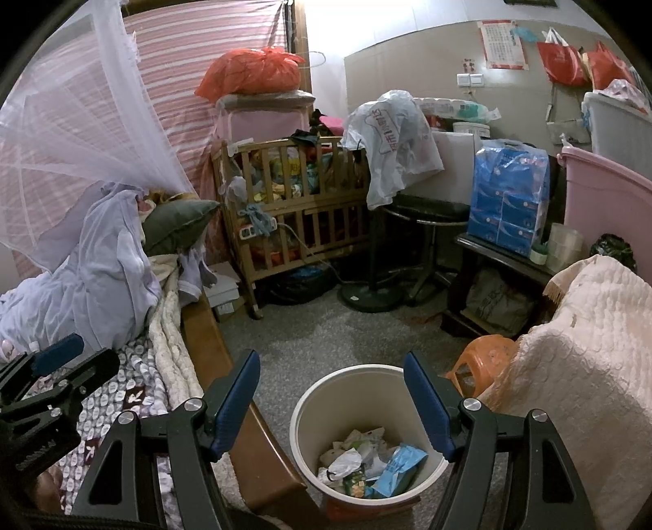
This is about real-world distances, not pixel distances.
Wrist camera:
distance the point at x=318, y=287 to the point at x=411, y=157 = 31.3 in
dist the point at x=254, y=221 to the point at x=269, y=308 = 19.0 in
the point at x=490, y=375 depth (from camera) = 22.9 in
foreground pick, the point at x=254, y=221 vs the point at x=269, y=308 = the point at x=254, y=221
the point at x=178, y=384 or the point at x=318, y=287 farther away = the point at x=318, y=287
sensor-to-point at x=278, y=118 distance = 43.7 in
